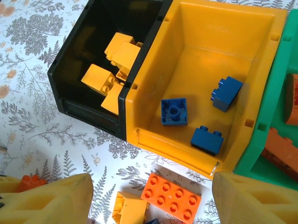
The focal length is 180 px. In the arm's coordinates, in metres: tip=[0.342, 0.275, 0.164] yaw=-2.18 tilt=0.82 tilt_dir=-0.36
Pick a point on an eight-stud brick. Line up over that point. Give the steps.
Eight-stud brick: pixel (173, 200)
Going straight down, the gripper lands at: (181, 179)
Error right in the picture ~ -0.010 m
Error up in the picture ~ -0.021 m
Picture right, in the arm's axes = (cos(yaw), sin(yaw)) = (cos(-2.18), sin(-2.18)) = (-0.572, -0.820)
Picture up, in the arm's axes = (-sin(yaw), cos(yaw)) = (0.820, -0.572)
Move = error right * picture right + error up * picture up = -0.010 * (-0.572, -0.820) + (-0.021) * (0.820, -0.572) = (-0.011, 0.020) m
Target = tip + move = (0.342, 0.275) + (-0.011, 0.020) = (0.331, 0.295) m
Distance to move = sqrt((-0.011)**2 + 0.020**2) = 0.023 m
Lined up already (within 0.02 m)? 0.023 >= 0.02, so no
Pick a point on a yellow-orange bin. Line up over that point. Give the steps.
Yellow-orange bin: pixel (153, 84)
Going straight down, the gripper lands at: (181, 179)
Error right in the picture ~ -0.019 m
Error up in the picture ~ 0.108 m
Picture right, in the arm's axes = (cos(yaw), sin(yaw)) = (cos(-2.18), sin(-2.18)) = (-0.572, -0.820)
Picture up, in the arm's axes = (-sin(yaw), cos(yaw)) = (0.820, -0.572)
Move = error right * picture right + error up * picture up = -0.019 * (-0.572, -0.820) + 0.108 * (0.820, -0.572) = (0.099, -0.046) m
Target = tip + move = (0.342, 0.275) + (0.099, -0.046) = (0.441, 0.229) m
Distance to move = sqrt(0.099**2 + (-0.046)**2) = 0.109 m
Lined up already (within 0.02 m)? 0.109 >= 0.02, so no
